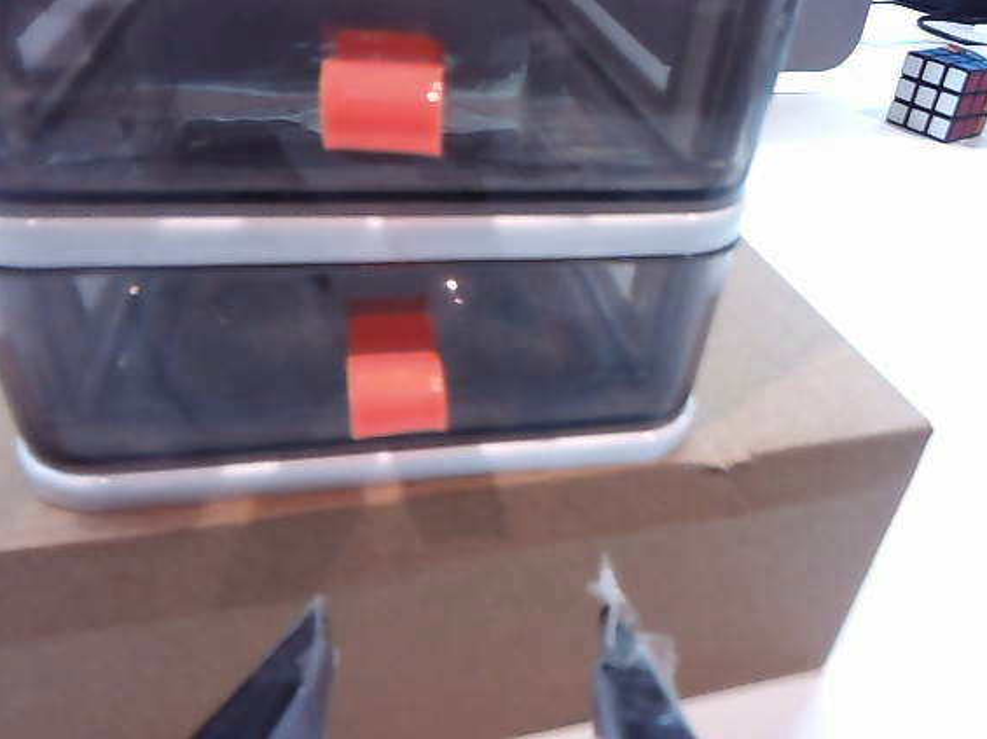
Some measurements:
Query: If we only count the gripper's forward direction, how far is the brown cardboard box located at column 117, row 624 from the fingertips?
A. 66 mm
B. 40 mm
Result: B. 40 mm
Query: How far apart sideways are the gripper tips and the brown cardboard box, and in what direction?
A. 72 mm to the left
B. 72 mm to the right
Result: A. 72 mm to the left
